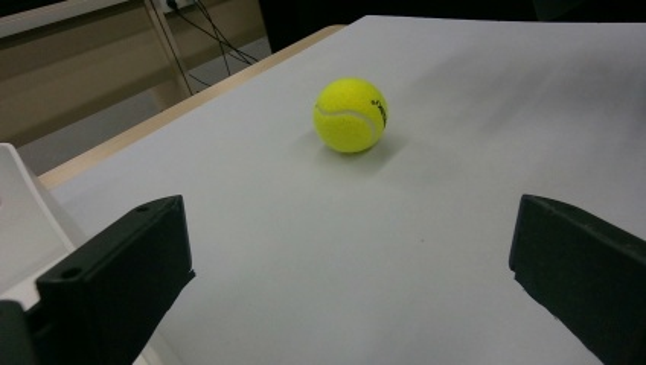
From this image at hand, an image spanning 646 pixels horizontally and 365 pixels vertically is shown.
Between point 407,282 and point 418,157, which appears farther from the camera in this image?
point 418,157

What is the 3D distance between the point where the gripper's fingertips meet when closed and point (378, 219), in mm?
142

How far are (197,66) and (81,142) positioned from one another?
65.6cm

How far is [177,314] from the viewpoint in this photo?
0.211 meters

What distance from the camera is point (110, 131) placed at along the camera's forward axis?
1.589 m

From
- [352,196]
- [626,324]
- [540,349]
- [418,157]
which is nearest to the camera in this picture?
[626,324]

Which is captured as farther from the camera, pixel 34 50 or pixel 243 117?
pixel 34 50

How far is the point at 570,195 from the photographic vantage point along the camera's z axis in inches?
9.49

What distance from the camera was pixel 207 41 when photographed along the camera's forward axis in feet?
5.394

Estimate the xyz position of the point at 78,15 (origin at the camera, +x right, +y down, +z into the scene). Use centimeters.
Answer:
(-97.8, -66.8, 131.0)

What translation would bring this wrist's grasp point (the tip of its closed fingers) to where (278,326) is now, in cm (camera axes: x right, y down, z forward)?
(-3.6, 7.8, 8.3)

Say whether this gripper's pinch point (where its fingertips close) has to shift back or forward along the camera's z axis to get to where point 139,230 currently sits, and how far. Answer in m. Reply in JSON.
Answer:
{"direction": "back", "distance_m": 0.046}

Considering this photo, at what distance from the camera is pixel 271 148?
0.346 metres

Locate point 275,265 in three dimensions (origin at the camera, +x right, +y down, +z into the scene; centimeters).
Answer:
(-3.4, 5.8, 23.1)

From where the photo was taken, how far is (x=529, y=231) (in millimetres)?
85

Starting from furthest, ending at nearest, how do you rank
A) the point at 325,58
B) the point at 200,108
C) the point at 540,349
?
the point at 325,58, the point at 200,108, the point at 540,349

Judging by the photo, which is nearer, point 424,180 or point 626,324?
point 626,324

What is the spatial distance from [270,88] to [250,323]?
0.343 meters

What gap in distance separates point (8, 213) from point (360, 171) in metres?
0.274

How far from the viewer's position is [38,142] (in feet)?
4.715

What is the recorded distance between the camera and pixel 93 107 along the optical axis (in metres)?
1.479

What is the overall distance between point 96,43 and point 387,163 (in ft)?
5.214

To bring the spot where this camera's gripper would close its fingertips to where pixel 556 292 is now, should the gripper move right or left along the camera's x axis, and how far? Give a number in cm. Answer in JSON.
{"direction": "right", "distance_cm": 4.7}

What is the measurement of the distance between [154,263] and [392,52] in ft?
1.654

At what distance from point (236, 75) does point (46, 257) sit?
0.389 metres

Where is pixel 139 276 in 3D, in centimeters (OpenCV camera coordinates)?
(-3.7, 1.9, 6.6)

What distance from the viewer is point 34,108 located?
1.350 metres
